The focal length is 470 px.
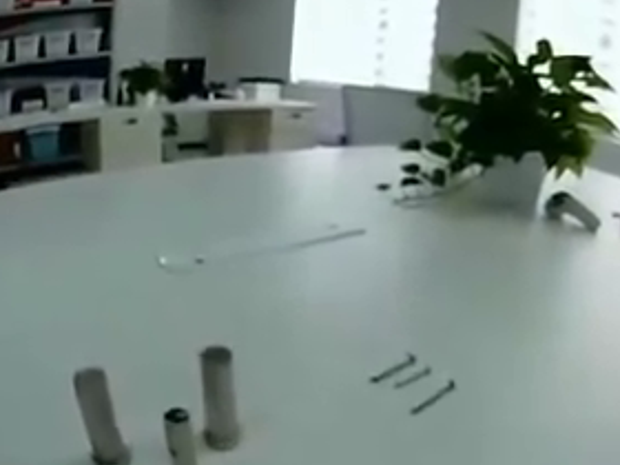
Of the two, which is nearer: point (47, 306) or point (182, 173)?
point (47, 306)

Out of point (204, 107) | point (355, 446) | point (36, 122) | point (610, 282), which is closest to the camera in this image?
point (355, 446)

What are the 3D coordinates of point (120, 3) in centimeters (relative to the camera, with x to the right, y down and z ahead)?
(-208.4, -264.5, 455.5)

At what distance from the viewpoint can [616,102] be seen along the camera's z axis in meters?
2.08

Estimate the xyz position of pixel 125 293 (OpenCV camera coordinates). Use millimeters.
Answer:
(-188, 58, 451)

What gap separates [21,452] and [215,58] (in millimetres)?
5859

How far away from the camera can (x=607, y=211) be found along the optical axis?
3.353 ft

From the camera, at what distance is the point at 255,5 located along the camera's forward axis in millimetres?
4741

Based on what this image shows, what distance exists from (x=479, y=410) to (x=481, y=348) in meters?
0.09

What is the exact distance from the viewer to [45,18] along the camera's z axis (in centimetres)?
410.2

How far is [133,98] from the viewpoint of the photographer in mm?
3205

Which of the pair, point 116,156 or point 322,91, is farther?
point 322,91

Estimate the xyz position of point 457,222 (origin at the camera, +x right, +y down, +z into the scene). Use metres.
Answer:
(0.246, -0.021, 0.763)

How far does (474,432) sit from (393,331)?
141 millimetres

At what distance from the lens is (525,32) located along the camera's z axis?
2.42 m

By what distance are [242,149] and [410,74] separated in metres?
1.41

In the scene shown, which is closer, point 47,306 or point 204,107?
point 47,306

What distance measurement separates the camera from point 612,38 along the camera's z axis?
201.5 cm

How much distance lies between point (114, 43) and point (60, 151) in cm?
133.1

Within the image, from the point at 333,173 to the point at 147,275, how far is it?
0.61 meters

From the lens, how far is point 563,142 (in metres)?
0.81

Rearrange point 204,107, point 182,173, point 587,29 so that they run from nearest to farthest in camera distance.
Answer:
1. point 182,173
2. point 587,29
3. point 204,107

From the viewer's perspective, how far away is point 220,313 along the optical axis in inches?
16.82
